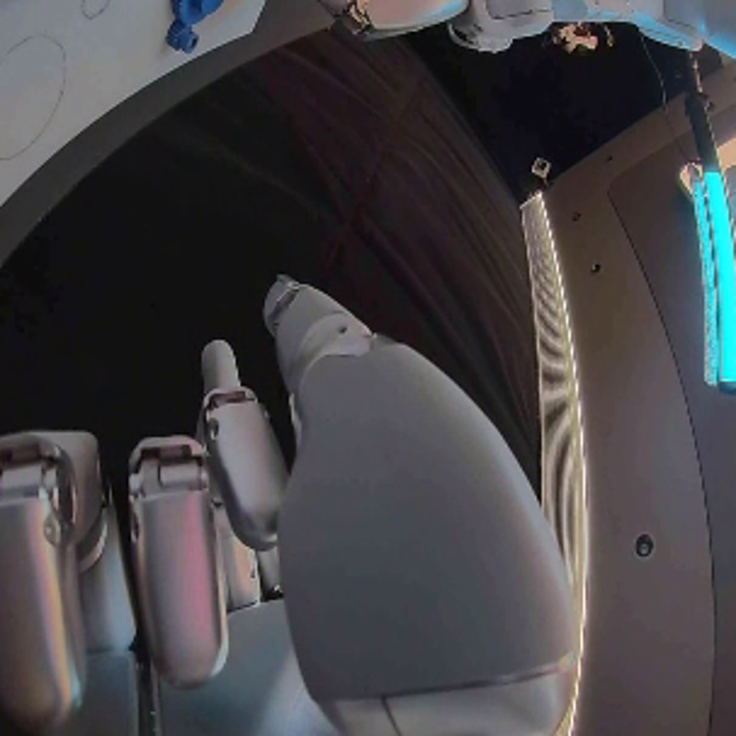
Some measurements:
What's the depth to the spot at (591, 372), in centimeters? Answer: 171.7 centimeters.
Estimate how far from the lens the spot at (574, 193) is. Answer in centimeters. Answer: 229.2 centimeters.
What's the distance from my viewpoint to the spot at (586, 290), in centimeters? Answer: 193.5 centimeters.
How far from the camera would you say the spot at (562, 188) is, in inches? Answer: 95.4 inches.
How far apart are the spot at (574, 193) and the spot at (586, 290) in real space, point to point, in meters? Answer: 0.831 meters.
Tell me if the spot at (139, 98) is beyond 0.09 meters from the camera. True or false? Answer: True.
